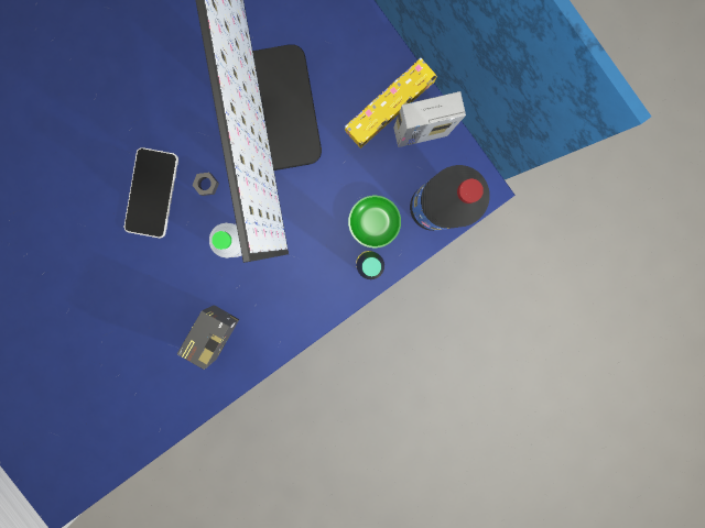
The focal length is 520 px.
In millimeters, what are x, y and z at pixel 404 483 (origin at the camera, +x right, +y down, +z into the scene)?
(191, 802, 1913)

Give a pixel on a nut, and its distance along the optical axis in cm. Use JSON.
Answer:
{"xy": [199, 180], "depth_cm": 96.2}

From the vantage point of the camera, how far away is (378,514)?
1918 mm

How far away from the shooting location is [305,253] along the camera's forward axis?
98.0 centimetres

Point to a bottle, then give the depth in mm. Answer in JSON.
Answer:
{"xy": [370, 265], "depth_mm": 830}

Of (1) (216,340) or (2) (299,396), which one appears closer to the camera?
(1) (216,340)

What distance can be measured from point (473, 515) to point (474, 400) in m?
0.424

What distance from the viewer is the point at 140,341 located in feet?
3.235

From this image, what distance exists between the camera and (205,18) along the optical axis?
0.532m

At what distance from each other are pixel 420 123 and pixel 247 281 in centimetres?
42.7

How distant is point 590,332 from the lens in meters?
1.891

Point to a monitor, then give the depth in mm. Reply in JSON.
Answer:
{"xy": [249, 122], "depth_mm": 691}

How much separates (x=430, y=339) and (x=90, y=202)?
4.120 feet

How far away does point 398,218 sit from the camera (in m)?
0.962

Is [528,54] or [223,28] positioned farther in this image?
[528,54]

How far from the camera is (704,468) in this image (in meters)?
1.912

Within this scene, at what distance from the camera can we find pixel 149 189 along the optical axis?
96.6cm

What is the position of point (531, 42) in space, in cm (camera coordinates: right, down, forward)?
(32.3, -40.1, 94.7)

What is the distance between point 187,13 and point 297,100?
0.848 feet

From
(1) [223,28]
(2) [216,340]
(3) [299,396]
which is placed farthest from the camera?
(3) [299,396]
